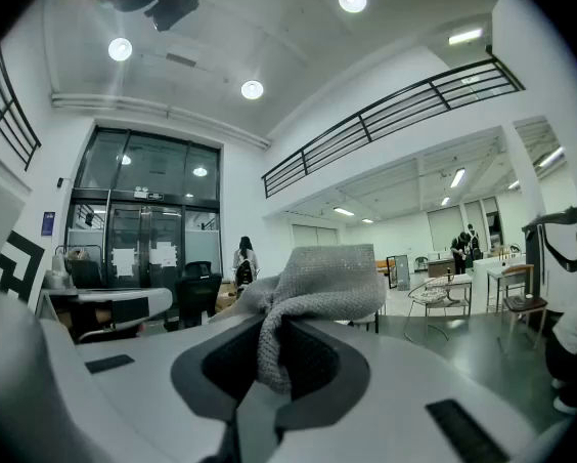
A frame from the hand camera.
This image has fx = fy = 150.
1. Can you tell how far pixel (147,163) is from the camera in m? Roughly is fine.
2.7m
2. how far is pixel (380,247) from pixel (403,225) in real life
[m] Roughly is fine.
1.3m
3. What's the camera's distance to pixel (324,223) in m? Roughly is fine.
6.5m
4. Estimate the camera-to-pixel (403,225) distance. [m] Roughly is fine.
5.3m
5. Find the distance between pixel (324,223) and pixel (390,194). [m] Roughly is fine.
3.0m
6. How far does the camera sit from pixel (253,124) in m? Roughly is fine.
4.0m
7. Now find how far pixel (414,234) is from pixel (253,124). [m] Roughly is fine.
6.7m
